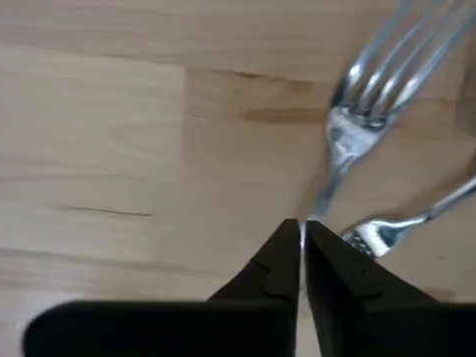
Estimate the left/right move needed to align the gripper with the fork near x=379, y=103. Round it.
Right 3 centimeters.
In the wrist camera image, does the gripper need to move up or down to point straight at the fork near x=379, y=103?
Up.
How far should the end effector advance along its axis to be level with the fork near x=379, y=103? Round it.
Approx. 4 centimeters.
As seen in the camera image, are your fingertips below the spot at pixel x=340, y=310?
No.
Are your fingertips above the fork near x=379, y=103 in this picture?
No.
